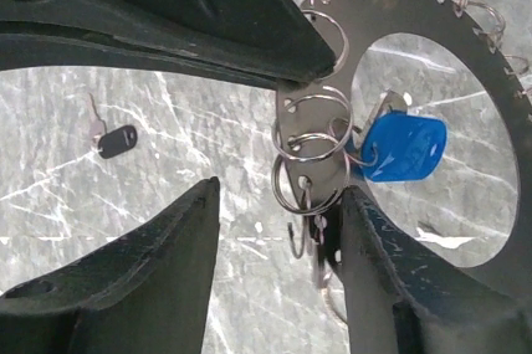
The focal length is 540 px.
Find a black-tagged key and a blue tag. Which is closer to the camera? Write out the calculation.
Black-tagged key: pixel (118, 139), depth ≈ 48.0 cm
Blue tag: pixel (403, 145), depth ≈ 16.9 cm
Compare the depths: 16.9 < 48.0
Answer: blue tag
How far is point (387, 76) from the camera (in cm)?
33.8
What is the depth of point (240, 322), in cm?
39.2
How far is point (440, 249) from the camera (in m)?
0.312
